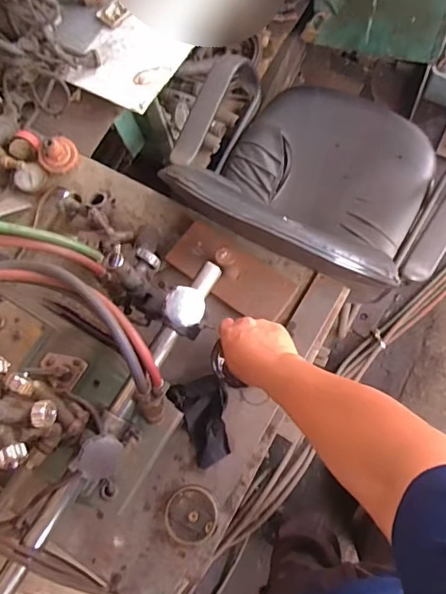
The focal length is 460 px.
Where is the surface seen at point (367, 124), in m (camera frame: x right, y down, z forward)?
(0.356, -0.425, 1.108)

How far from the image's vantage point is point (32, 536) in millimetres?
567

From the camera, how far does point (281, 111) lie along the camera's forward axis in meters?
1.14

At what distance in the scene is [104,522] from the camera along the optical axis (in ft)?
2.40

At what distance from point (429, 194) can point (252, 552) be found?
1.06 metres

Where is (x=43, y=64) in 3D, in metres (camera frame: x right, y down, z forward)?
(-0.348, -0.455, 0.909)

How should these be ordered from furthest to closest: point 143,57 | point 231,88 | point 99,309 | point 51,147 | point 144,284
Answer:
point 231,88 > point 143,57 > point 51,147 > point 144,284 > point 99,309

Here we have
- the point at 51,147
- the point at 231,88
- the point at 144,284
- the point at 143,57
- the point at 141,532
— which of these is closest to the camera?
the point at 144,284

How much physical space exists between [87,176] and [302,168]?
0.50m

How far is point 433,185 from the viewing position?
1.10 m

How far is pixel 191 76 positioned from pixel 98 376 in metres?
0.82

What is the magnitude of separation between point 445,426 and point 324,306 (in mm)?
819

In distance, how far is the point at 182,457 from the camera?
2.446ft

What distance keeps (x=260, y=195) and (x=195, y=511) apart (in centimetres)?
69.7

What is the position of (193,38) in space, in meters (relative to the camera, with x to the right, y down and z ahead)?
(-0.068, -0.600, 1.061)

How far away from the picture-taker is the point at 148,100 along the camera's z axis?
0.91 metres

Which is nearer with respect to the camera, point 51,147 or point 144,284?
point 144,284

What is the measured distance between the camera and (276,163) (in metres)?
1.10

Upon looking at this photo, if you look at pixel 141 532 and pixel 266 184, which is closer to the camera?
pixel 141 532

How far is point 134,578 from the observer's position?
2.331 feet

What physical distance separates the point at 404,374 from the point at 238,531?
698 millimetres

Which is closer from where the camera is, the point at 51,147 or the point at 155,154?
the point at 51,147

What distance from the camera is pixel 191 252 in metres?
0.81
